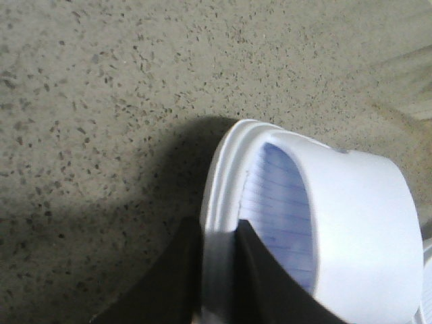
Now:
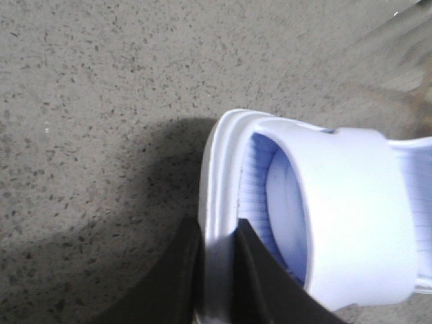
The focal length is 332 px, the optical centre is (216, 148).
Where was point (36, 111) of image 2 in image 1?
[171, 59]
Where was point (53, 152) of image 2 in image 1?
[179, 96]
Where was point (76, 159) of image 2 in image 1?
[193, 107]
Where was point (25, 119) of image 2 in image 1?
[163, 63]
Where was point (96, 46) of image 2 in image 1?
[216, 13]
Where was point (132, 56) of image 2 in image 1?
[239, 29]
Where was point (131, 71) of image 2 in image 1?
[237, 42]
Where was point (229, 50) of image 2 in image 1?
[309, 42]
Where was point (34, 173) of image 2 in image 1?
[165, 110]
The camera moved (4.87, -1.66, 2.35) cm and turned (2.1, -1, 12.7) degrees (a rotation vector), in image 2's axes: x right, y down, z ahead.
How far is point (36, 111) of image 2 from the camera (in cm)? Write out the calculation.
In image 1: (171, 59)
Lens distortion: small
With the camera's turn undone = (171, 59) rotated by (-2.1, 1, -12.7) degrees = (160, 83)
Parallax in x = 160 - 36 = 124 px
Pixels from centre = 160 - 216 = -56 px
Depth = (focal length · move right - pixels from centre · move ahead) / parallax = (332 · 4.87 - (-56) · 2.35) / 124 = (1616.84 - (-131.6)) / 124 = 1748.44 / 124 = 14.1 cm
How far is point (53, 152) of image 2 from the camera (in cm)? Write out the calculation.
In image 1: (179, 96)
Lens distortion: small
With the camera's turn undone = (179, 96) rotated by (-2.1, 1, -12.7) degrees = (176, 117)
Parallax in x = 176 - 53 = 123 px
Pixels from centre = 176 - 216 = -40 px
Depth = (focal length · move right - pixels from centre · move ahead) / parallax = (332 · 4.87 - (-40) · 2.35) / 123 = (1616.84 - (-94)) / 123 = 1710.84 / 123 = 13.9 cm
